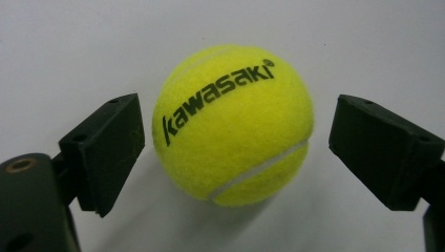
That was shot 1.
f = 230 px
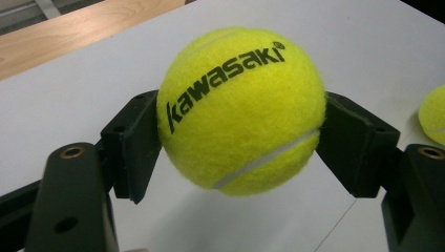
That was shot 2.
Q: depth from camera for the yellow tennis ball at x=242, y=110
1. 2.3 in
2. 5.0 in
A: 1
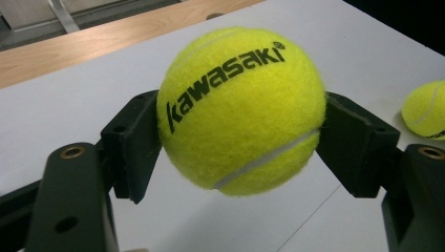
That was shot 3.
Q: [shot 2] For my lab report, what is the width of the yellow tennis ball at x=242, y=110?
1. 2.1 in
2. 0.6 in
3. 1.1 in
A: 1
